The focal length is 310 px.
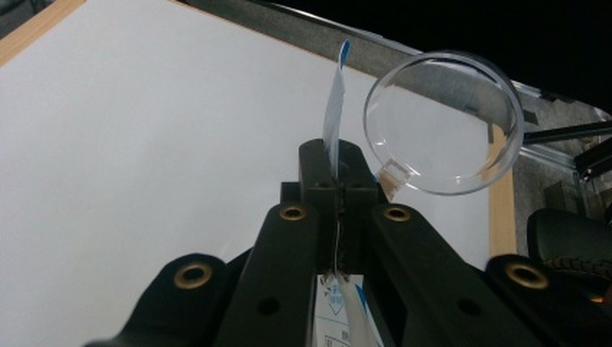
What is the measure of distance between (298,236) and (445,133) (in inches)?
5.36

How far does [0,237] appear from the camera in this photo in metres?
0.230

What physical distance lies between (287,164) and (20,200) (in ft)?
0.717

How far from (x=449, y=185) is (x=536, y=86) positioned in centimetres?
151.8

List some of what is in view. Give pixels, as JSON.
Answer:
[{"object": "clear plastic cup", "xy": [442, 120]}]

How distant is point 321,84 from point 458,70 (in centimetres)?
23.5

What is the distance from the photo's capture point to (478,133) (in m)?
0.165

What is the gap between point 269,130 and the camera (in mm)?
322

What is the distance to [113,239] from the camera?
0.801ft

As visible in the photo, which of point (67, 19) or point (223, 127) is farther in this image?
point (67, 19)

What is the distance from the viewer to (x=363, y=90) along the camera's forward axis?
37.7 cm

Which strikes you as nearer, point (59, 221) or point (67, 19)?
point (59, 221)

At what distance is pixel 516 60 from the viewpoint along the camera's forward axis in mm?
1243

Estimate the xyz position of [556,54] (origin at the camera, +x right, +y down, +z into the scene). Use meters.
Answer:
(0.952, -0.453, 1.182)

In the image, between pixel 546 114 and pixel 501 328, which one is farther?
pixel 546 114

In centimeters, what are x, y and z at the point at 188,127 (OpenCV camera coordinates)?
(-11.5, -4.4, 30.6)

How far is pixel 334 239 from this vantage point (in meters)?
0.090

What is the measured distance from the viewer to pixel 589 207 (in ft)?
3.810
